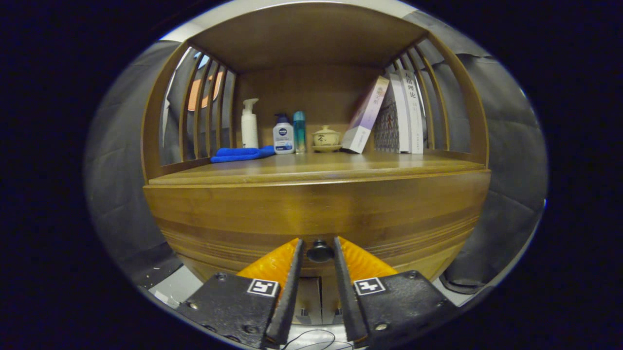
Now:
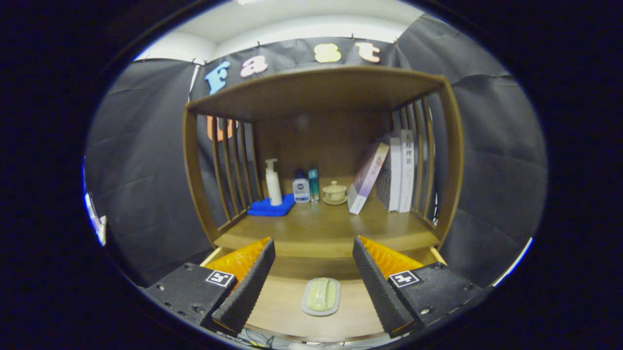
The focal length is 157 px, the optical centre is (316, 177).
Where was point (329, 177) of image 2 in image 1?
[318, 123]
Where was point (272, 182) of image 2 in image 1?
[248, 123]
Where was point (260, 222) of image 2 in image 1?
[226, 166]
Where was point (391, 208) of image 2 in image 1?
[401, 147]
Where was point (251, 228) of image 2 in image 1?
[210, 169]
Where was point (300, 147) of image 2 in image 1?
[285, 93]
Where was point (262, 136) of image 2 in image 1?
[245, 85]
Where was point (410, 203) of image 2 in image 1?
[422, 143]
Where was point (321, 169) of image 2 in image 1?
[308, 116]
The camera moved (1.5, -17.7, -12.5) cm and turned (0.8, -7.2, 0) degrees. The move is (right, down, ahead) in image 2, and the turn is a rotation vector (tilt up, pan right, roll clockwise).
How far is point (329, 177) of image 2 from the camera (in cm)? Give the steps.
In image 1: (318, 123)
Lens distortion: too large to triangulate
Estimated depth ~ 58.2 cm
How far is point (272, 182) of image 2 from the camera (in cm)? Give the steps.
In image 1: (248, 123)
Lens distortion: too large to triangulate
Estimated depth ~ 52.5 cm
